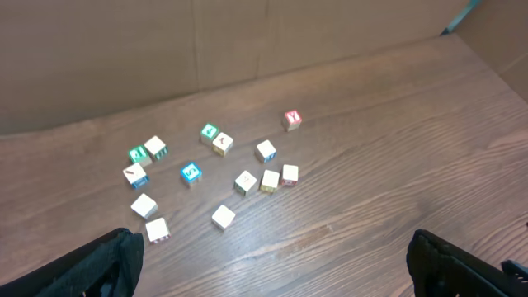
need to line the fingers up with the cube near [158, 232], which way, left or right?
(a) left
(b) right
(a)
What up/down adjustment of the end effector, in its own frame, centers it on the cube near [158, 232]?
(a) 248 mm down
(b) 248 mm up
(a)
